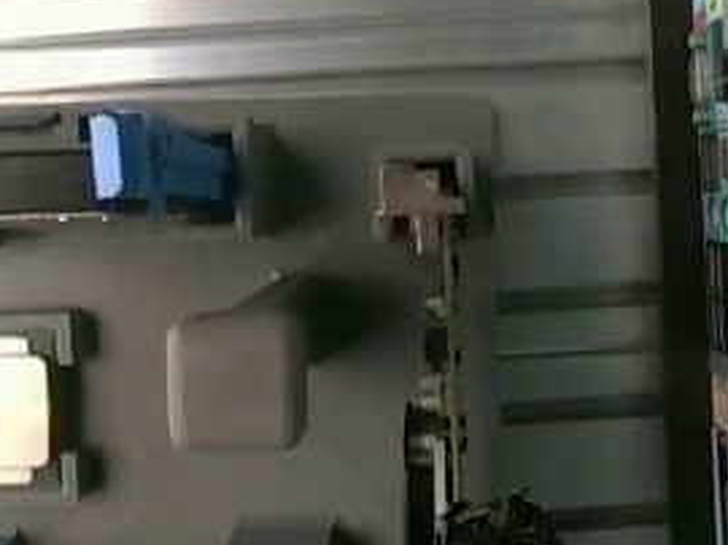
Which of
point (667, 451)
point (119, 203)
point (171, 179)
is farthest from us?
point (667, 451)

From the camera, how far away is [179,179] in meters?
0.269

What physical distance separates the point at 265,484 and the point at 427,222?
0.443 feet

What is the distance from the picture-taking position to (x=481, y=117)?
36.7 cm

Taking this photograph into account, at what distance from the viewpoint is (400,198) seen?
248mm

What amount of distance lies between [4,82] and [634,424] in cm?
25.3

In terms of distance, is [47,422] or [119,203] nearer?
[119,203]

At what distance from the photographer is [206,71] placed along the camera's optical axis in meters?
0.375

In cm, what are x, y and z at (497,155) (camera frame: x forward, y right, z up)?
(37.1, 4.7, 4.1)

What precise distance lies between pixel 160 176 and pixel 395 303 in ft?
0.519

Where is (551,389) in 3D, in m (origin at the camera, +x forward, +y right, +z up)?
(0.376, 0.067, -0.042)

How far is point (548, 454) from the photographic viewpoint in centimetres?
37.8

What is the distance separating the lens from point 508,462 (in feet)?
1.245

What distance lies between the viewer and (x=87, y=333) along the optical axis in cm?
37.6

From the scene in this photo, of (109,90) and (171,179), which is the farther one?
(109,90)

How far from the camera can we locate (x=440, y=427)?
302 mm

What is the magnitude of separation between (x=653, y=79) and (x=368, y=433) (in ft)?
0.513

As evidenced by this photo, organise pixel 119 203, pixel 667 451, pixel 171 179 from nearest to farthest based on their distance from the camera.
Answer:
pixel 119 203
pixel 171 179
pixel 667 451

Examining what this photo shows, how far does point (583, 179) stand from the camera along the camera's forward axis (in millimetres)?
370

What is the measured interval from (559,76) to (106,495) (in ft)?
0.707

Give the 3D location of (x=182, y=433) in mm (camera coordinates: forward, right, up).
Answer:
(236, -39, -35)

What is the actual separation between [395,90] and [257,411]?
17.1cm
